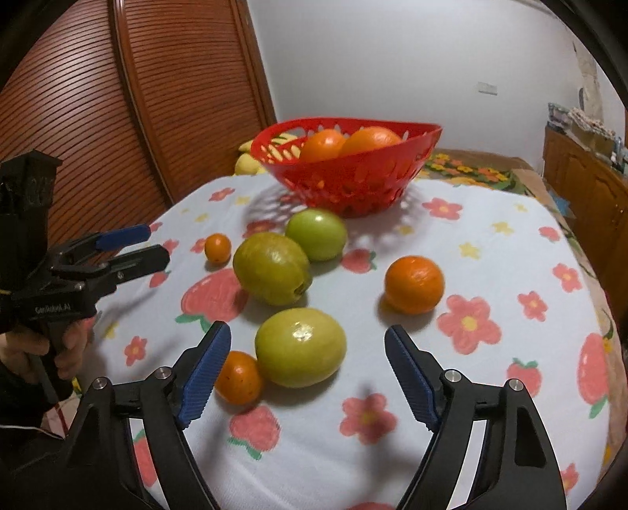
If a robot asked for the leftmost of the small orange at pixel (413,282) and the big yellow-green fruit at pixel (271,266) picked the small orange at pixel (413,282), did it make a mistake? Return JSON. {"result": "yes"}
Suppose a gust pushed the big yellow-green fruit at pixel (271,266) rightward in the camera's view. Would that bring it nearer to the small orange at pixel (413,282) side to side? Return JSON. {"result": "yes"}
